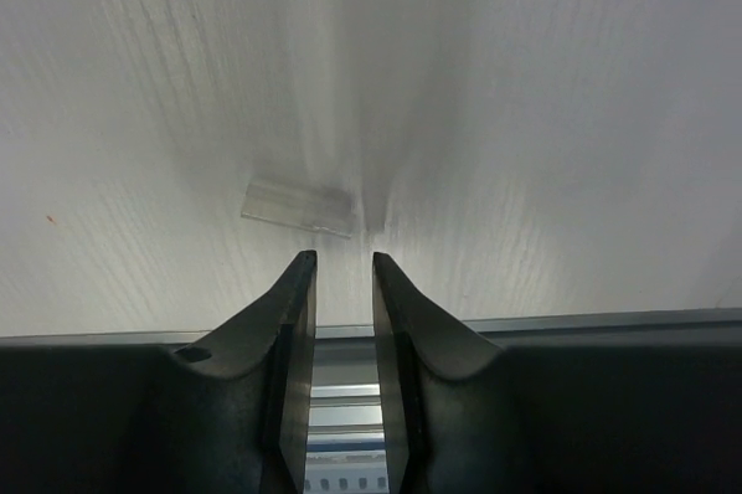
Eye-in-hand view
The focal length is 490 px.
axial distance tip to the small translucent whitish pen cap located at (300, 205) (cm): 1.3
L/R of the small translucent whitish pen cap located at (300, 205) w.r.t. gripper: left
